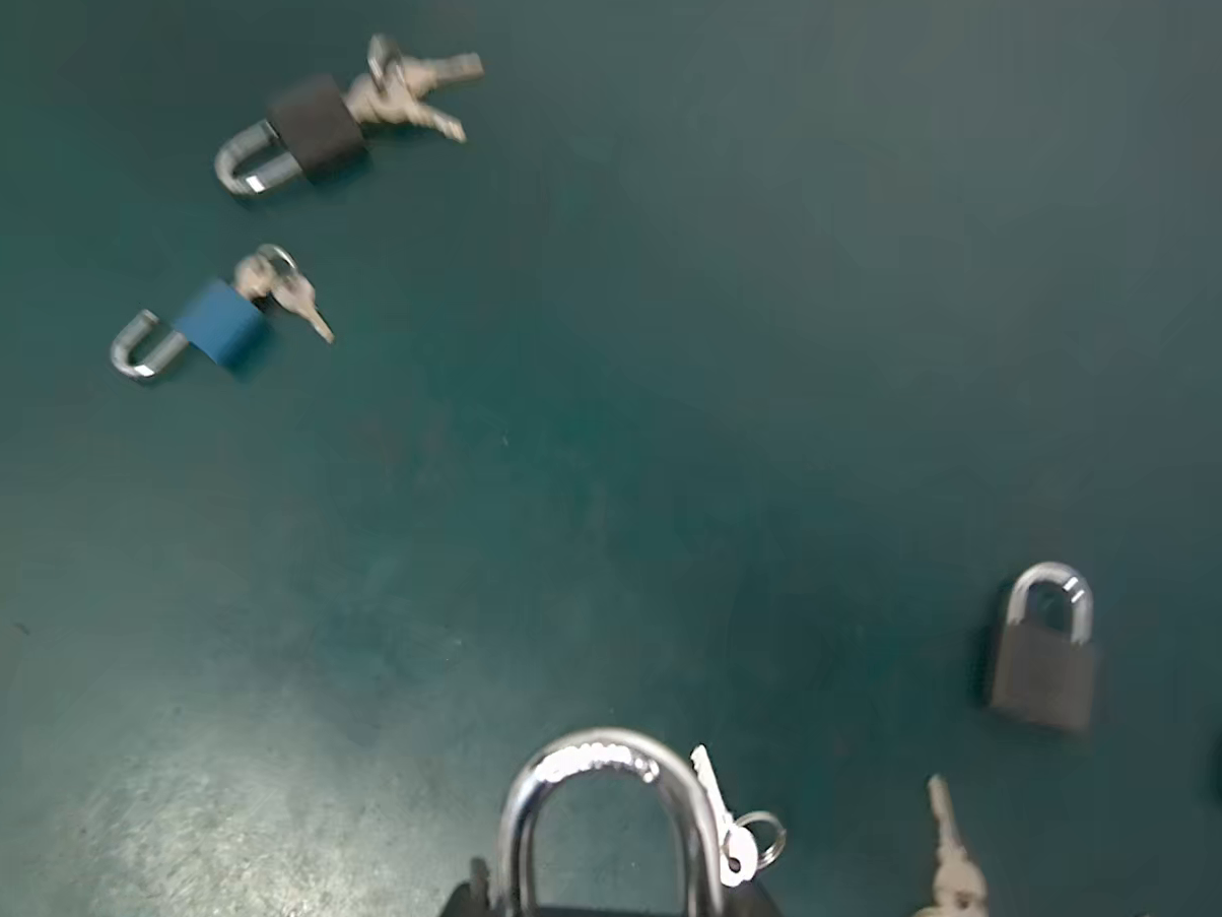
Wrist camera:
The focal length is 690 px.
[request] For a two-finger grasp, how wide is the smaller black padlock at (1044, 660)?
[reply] about 3.1 centimeters
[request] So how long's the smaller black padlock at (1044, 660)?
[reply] about 5.2 centimeters
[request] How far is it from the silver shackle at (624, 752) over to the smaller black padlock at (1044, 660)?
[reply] about 19.9 centimeters
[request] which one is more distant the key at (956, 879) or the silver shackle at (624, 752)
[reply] the key
